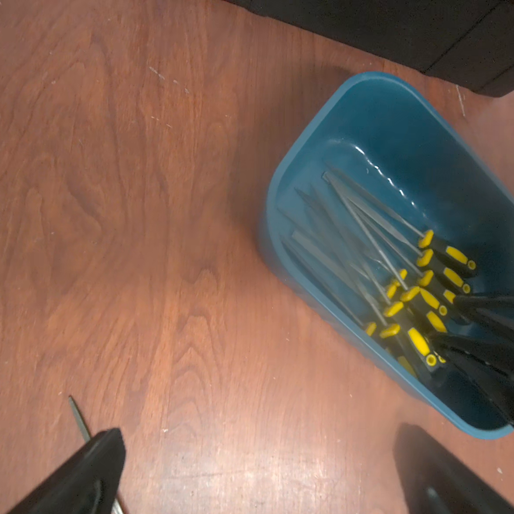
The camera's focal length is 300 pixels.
what's the forward distance to the blue storage box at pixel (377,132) from the fingertips along the gripper's axis
Answer in a sentence. -> Counting only the direction the gripper points, the blue storage box is ahead of the jaw tips by 21.1 cm.
Tell me whether the blue storage box is left or right of the end effector. Answer in a sentence. -> Compared with the jaws, the blue storage box is off to the right.
